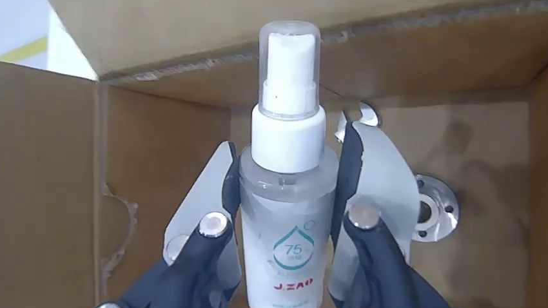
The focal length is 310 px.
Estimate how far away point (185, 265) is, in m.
0.076
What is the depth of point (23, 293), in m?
0.199
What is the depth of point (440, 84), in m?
0.229
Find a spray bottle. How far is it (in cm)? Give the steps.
Position in the image: (287, 169)
Endpoints: (241, 172), (335, 182)
Size in pixels = sqrt((335 - 241)**2 + (182 - 172)**2) = 95 px
Actual size ~ 3.2 cm
Depth = focal length * actual size / size in pixels = 310 * 3.2 / 95 = 10.4 cm
